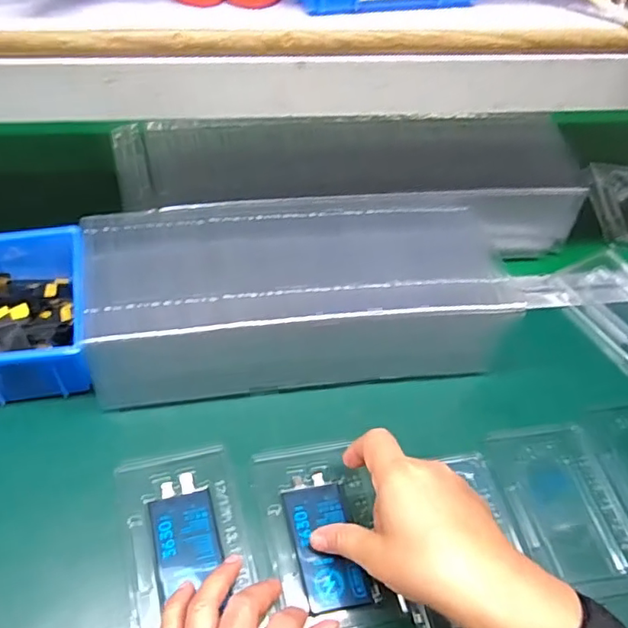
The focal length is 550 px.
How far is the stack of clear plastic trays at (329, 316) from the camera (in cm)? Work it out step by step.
Edges: (84, 341), (521, 296)
Real size ≈ 36.1 cm
Size in pixels = √((521 - 84)² + (341 - 296)²) = 439 px
Distance = focal length × real size / size in pixels = 550 × 36.1 / 439 = 45.2 cm
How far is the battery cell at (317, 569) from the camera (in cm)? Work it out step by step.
Edges: (314, 483), (347, 610)
Real size ≈ 9.1 cm
Size in pixels = √((347 - 314)² + (610 - 483)²) = 131 px
Distance = focal length × real size / size in pixels = 550 × 9.1 / 131 = 38.2 cm
